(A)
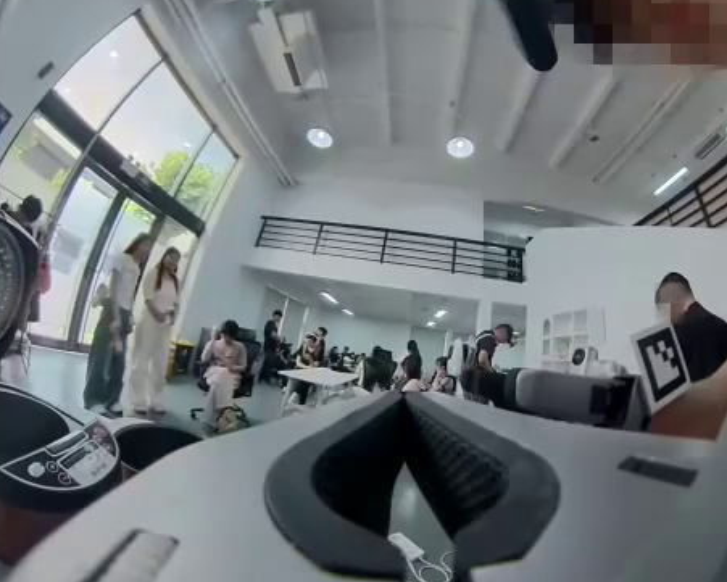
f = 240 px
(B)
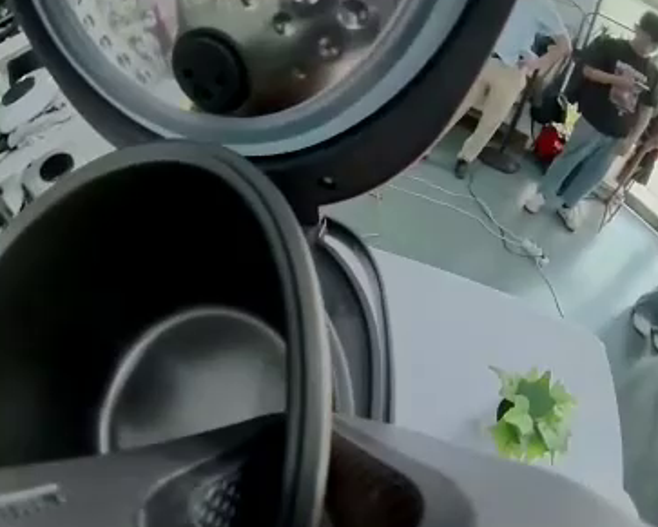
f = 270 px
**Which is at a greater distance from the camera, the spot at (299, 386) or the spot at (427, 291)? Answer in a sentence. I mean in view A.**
As for the spot at (299, 386) and the spot at (427, 291), the farther away is the spot at (427, 291).

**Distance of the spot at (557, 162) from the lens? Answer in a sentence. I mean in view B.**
Measured from the camera, the spot at (557, 162) is 1.55 m away.

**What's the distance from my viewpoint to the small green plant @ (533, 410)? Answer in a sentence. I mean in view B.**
The small green plant @ (533, 410) has a depth from the camera of 0.20 m.

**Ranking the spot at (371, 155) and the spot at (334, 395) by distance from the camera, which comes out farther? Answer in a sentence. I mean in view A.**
Between the spot at (371, 155) and the spot at (334, 395), the more distant from the lens is the spot at (371, 155).

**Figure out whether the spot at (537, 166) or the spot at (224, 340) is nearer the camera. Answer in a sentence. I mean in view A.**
Depth-wise, of the spot at (224, 340) and the spot at (537, 166), the nearer is the spot at (224, 340).

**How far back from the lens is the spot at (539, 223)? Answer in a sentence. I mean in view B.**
The spot at (539, 223) lies at roughly 1.67 m from the camera.

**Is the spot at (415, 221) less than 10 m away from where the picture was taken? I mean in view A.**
Yes

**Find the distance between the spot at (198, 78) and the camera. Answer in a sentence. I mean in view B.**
As far as I can tell, the spot at (198, 78) is 0.12 m from the camera.

